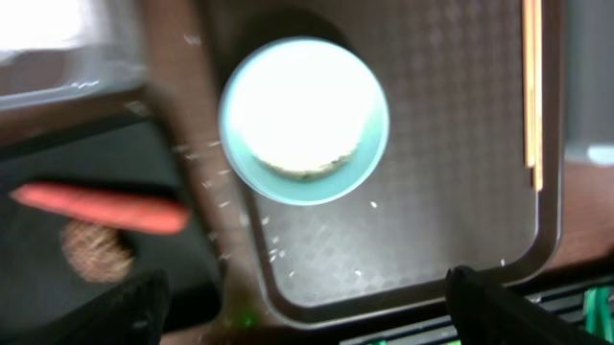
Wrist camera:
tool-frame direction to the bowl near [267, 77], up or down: Up.
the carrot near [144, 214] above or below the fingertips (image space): Above.
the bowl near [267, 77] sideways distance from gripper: Left: 3.0 cm.
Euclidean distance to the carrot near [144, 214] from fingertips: 20.9 cm.
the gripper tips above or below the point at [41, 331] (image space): Above.
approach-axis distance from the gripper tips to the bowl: 16.6 cm.
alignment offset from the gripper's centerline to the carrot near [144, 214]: Left: 13.5 cm, down: 7.1 cm.
